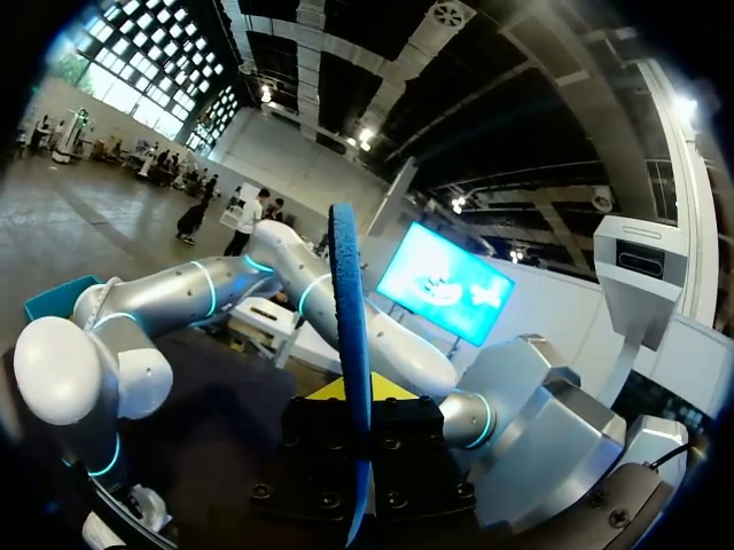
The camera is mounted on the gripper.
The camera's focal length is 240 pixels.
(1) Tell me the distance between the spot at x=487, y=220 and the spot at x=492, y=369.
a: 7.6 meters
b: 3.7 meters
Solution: a
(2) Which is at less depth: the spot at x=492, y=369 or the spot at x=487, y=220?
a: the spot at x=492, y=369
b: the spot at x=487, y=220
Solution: a
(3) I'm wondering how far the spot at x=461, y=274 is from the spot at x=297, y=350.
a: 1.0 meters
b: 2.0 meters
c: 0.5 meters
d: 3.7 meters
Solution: b
